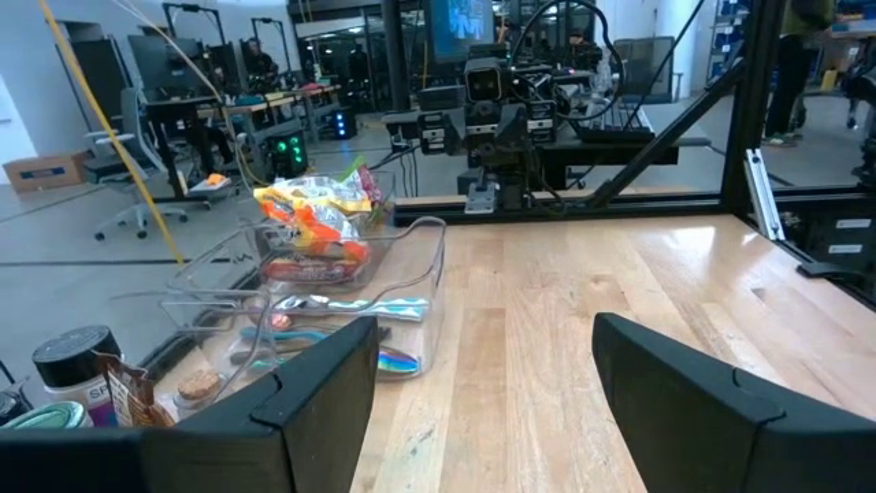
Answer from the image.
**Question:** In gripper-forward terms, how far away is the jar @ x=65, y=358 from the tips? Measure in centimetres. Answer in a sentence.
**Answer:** The jar @ x=65, y=358 lies ahead of the gripper tips, along the gripper axis, by 15.4 cm.

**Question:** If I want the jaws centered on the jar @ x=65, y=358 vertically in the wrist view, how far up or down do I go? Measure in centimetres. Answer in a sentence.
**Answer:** The TCP, moving up or down in the tool frame to center on the jar @ x=65, y=358, needs to go 11.2 cm down.

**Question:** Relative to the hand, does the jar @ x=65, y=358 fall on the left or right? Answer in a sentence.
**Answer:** Aligning the TCP with the jar @ x=65, y=358 requires a shift to the left.

